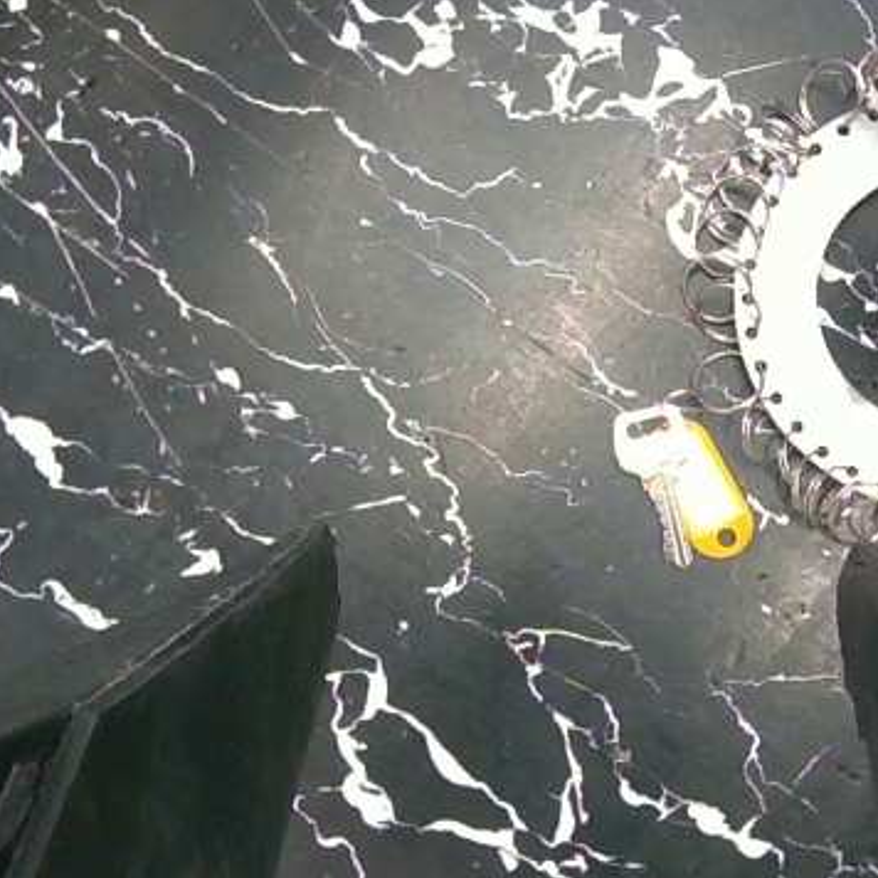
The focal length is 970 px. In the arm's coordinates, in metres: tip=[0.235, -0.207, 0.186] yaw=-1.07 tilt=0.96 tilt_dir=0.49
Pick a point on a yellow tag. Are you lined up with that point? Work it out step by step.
Yellow tag: at (716, 514)
Spot straight below the gripper: (572, 538)
Offset right in the picture: about 0.047 m
Offset up in the picture: about 0.009 m
Picture right, in the arm's axes = (cos(yaw), sin(yaw)) = (cos(-1.07), sin(-1.07)) = (0.480, -0.877)
Picture up, in the arm's axes = (-sin(yaw), cos(yaw)) = (0.877, 0.480)
Move = offset right * picture right + offset up * picture up = 0.047 * (0.480, -0.877) + 0.009 * (0.877, 0.480) = (0.030, -0.037) m
Target = tip + move = (0.235, -0.207) + (0.030, -0.037) = (0.265, -0.244) m
Distance to move = sqrt(0.030^2 + (-0.037)^2) = 0.048 m
Lined up (within 0.02 m)? 0.048 >= 0.02, so no
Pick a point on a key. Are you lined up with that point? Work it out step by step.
Key: at (657, 440)
Spot straight below the gripper: (572, 538)
Offset right in the picture: about 0.027 m
Offset up in the picture: about 0.033 m
Picture right, in the arm's axes = (cos(yaw), sin(yaw)) = (cos(-1.07), sin(-1.07)) = (0.480, -0.877)
Picture up, in the arm's axes = (-sin(yaw), cos(yaw)) = (0.877, 0.480)
Move = offset right * picture right + offset up * picture up = 0.027 * (0.480, -0.877) + 0.033 * (0.877, 0.480) = (0.042, -0.008) m
Target = tip + move = (0.235, -0.207) + (0.042, -0.008) = (0.277, -0.215) m
Distance to move = sqrt(0.042^2 + (-0.008)^2) = 0.043 m
Lined up (within 0.02 m)? 0.043 >= 0.02, so no
